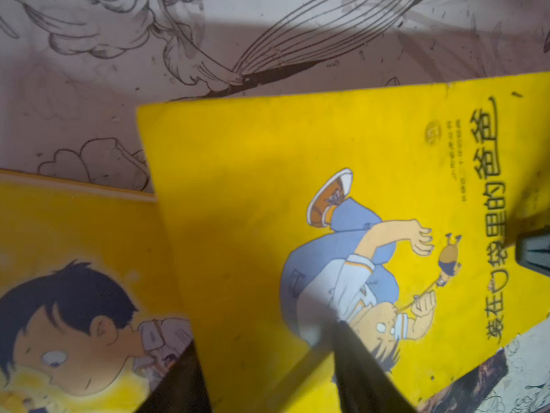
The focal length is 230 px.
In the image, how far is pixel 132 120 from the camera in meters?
0.126

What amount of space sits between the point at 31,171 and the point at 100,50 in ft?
0.220

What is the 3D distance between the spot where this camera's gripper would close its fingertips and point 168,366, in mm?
50

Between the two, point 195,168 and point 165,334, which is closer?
point 195,168

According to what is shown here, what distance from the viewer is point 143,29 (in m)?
0.120

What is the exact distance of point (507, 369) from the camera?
0.254 metres

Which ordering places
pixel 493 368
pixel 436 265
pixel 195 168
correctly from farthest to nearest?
pixel 493 368 → pixel 436 265 → pixel 195 168

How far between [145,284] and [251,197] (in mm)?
59

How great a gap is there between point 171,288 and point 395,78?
18.9 centimetres

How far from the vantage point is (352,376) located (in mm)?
67

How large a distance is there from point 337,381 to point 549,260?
11.8 cm

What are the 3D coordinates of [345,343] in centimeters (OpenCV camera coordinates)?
(2.3, 4.3, 7.8)

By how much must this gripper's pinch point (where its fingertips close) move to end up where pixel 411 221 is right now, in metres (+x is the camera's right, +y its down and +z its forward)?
(0.062, -0.043, 0.008)

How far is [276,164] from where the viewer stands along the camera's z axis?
73mm

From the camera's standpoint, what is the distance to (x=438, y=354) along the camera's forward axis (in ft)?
0.397

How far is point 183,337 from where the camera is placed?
103 millimetres

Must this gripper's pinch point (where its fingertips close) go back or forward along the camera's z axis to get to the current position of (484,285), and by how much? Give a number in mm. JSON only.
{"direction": "forward", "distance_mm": 31}

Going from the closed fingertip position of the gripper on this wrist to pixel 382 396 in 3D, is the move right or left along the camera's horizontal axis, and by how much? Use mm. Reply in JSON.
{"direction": "right", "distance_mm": 27}

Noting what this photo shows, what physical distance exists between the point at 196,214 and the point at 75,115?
0.107 metres

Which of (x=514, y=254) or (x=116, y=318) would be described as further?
(x=514, y=254)

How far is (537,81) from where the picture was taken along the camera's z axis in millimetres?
114

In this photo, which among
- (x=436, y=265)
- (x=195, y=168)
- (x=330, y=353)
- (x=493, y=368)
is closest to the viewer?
(x=195, y=168)

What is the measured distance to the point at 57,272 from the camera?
81 millimetres

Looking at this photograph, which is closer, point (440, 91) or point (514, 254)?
point (440, 91)

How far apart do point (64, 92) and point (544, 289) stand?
0.293m

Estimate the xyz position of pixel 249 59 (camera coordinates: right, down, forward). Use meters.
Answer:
(-0.015, -0.082, 0.137)

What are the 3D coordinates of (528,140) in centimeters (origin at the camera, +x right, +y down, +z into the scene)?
(13.4, -3.2, 12.1)
